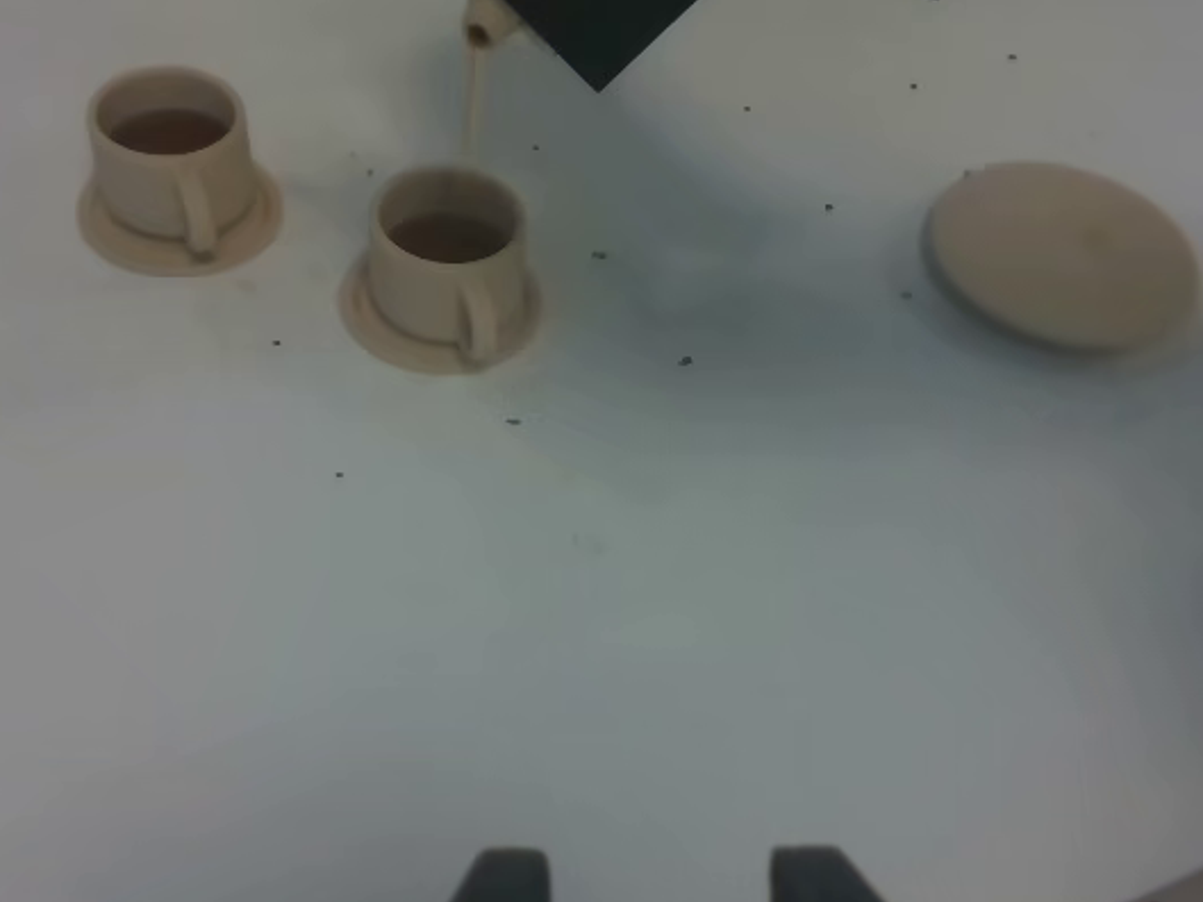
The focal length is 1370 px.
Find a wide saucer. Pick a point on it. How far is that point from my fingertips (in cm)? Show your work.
Where the fingertips would meet: pixel (671, 876), depth ≈ 12.4 cm
Wide saucer: pixel (1065, 255), depth ≈ 54.2 cm
Forward = object depth - fingertip depth = 54.2 - 12.4 = 41.8 cm
Right of the fingertips ≈ 16.5 cm
Down from the fingertips ≈ -14.1 cm
Total distance = sqrt(forward^2 + right^2 + down^2) = sqrt(41.8^2 + 16.5^2 + (-14.1)^2) = 47.1 cm
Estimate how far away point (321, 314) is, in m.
0.48
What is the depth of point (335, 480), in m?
0.44
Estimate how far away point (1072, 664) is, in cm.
42.5
